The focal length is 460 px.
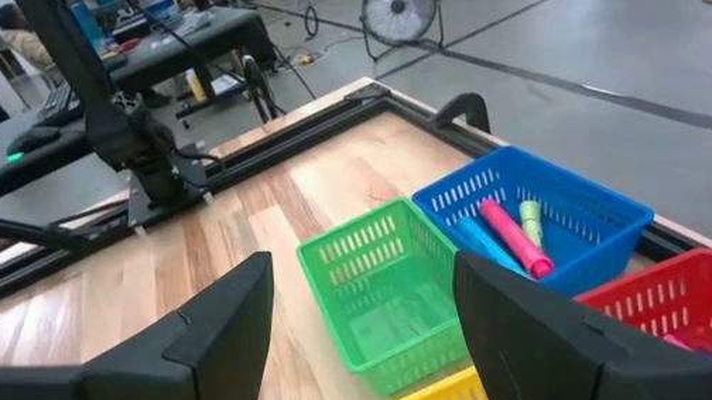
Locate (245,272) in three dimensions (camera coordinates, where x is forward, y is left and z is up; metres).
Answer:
(0.092, 0.023, -0.015)

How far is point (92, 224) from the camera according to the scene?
0.666 metres

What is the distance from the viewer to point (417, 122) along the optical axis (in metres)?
0.651

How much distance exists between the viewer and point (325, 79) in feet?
10.741

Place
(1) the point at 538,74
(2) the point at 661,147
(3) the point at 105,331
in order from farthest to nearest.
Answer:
(1) the point at 538,74 → (2) the point at 661,147 → (3) the point at 105,331

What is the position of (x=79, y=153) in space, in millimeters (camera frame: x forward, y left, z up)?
(954, 608, 102)

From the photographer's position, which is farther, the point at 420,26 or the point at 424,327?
the point at 420,26

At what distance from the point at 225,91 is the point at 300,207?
3019mm

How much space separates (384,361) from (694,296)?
0.195m

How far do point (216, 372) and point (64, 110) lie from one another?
1.180 metres

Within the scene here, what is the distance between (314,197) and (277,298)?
16.7cm

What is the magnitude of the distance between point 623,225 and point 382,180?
27.5cm

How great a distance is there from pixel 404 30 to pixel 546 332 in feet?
11.141

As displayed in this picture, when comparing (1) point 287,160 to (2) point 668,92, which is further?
(2) point 668,92

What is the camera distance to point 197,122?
3180 millimetres

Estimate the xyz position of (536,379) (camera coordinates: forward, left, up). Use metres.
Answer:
(0.076, -0.028, -0.028)

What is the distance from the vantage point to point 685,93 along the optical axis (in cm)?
193.9

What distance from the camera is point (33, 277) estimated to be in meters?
0.610

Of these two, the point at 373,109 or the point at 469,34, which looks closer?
the point at 373,109

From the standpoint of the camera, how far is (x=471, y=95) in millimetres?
601

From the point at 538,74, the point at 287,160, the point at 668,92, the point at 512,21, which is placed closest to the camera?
the point at 287,160

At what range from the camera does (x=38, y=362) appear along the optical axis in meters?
0.474

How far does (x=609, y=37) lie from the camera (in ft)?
8.334
